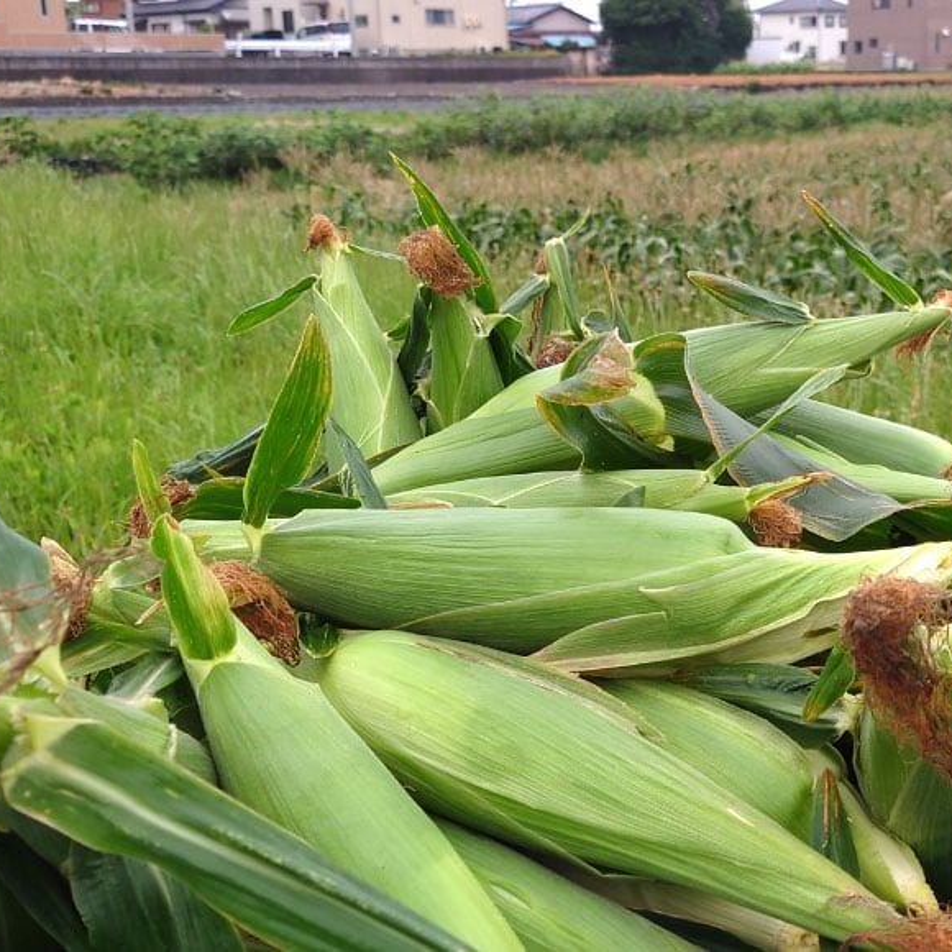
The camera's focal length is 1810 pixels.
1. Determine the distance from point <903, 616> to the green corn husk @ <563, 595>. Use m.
0.134 m.
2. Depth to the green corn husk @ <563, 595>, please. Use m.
0.664 m.
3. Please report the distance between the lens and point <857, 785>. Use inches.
26.2 in.
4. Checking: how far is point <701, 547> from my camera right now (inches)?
26.5 in.
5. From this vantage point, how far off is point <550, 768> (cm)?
61.1 cm.
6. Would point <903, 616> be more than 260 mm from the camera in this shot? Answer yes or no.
Yes.
